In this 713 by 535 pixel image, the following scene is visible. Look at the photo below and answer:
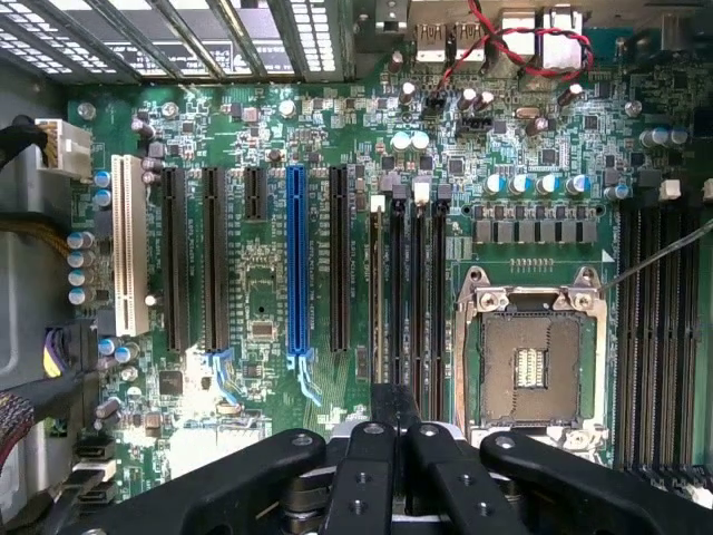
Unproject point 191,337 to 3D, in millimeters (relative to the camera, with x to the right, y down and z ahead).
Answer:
(-82, 32, 219)

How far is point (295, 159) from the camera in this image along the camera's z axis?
21.5 centimetres

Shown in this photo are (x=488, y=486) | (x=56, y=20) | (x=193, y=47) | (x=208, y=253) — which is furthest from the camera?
(x=208, y=253)

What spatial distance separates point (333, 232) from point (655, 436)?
193 mm

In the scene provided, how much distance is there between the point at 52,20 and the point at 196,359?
0.152m

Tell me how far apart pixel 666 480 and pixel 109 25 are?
1.038ft

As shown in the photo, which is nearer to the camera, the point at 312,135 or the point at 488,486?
the point at 488,486

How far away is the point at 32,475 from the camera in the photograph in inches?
8.21

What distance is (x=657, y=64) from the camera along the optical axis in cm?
20.6

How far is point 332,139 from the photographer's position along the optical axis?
0.215m

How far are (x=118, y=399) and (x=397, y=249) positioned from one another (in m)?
0.160

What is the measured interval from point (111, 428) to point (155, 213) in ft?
0.368

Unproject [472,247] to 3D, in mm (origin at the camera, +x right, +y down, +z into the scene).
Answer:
(58, -12, 217)

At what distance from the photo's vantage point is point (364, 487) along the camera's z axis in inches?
3.20

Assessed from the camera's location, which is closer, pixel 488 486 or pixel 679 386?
pixel 488 486

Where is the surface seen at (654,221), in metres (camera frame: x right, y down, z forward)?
(0.146, -0.025, 0.211)

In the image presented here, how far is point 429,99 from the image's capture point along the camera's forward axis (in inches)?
7.79

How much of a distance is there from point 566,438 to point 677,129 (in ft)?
0.520

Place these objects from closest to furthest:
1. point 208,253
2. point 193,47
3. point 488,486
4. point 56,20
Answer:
point 488,486
point 56,20
point 193,47
point 208,253

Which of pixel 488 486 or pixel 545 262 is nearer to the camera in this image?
pixel 488 486

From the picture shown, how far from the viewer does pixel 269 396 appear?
0.221 meters

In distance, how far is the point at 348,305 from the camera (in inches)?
8.50

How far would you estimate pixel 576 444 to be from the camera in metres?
0.216
